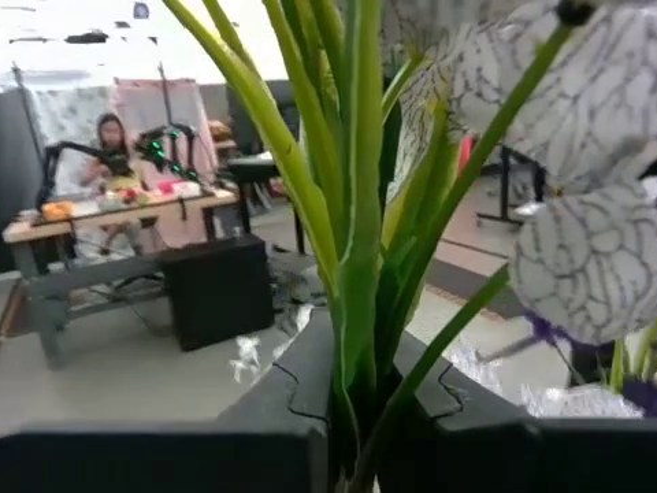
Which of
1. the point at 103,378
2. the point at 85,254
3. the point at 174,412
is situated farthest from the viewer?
the point at 85,254

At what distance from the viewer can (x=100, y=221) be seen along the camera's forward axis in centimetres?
237.1

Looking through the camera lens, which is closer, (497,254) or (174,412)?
(174,412)

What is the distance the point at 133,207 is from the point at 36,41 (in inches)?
75.63

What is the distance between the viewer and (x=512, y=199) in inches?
174.35

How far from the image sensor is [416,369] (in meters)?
0.072

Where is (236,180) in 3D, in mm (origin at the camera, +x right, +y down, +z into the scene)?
(-684, -490, 3252)

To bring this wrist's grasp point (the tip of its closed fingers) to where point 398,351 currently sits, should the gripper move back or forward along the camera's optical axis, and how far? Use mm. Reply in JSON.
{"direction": "back", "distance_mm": 27}

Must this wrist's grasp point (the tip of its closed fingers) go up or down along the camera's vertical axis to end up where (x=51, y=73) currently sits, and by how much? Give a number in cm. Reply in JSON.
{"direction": "up", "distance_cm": 138.8}

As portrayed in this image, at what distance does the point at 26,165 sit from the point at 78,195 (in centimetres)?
155.2

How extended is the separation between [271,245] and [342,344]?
3.970 m

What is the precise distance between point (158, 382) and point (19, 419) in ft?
2.146

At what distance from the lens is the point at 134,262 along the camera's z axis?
2625mm

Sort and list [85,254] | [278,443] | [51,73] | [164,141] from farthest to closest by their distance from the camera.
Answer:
1. [51,73]
2. [164,141]
3. [85,254]
4. [278,443]

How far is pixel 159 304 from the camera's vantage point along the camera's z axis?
295.1 centimetres

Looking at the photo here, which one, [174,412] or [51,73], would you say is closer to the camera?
[174,412]

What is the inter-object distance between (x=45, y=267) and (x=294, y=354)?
292.4cm

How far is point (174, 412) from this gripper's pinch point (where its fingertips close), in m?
2.211

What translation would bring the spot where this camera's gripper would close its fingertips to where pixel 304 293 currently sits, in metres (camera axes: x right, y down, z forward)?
(-0.184, 0.326, 3.142)

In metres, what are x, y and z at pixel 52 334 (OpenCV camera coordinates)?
(-1.650, 0.528, 2.556)

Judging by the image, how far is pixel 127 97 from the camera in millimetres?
3179

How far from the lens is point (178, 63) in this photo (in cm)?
362.9

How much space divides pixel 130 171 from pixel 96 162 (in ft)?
0.710

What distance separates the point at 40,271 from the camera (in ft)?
7.986

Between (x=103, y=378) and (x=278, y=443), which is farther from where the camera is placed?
(x=103, y=378)

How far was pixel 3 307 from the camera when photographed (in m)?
3.474

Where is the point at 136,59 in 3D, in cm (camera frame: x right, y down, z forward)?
(-156.3, -151.7, 352.3)
